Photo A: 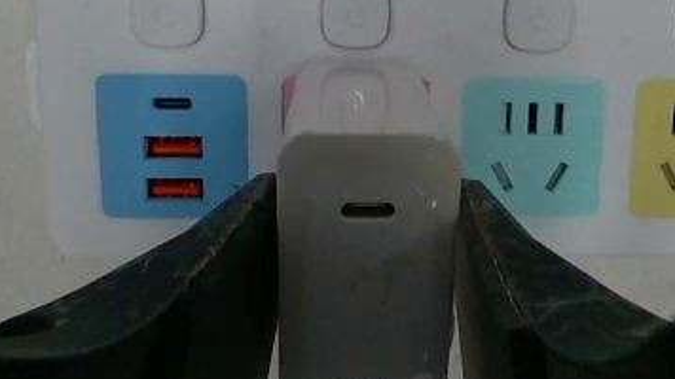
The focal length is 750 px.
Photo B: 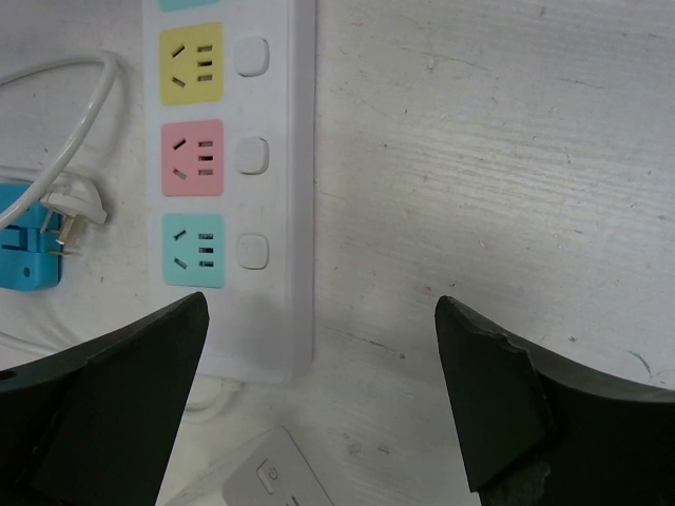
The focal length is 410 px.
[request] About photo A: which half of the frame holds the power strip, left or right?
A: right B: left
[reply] A: right
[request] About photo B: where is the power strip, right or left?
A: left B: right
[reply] A: left
